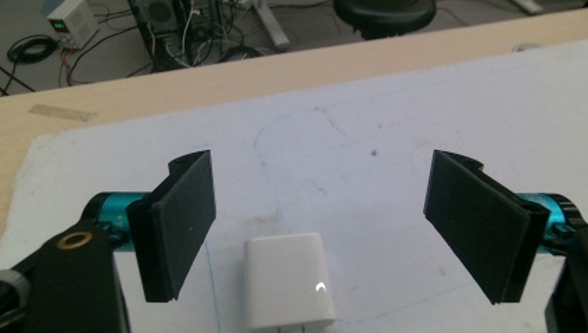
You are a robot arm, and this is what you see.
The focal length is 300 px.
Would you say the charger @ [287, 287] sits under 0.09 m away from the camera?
No.
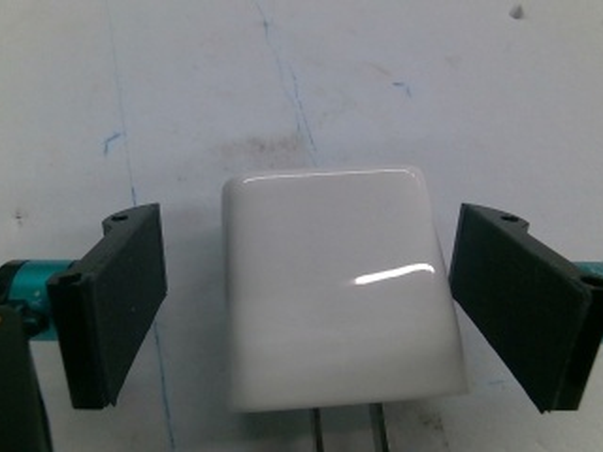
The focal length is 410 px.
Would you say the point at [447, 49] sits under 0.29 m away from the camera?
Yes.
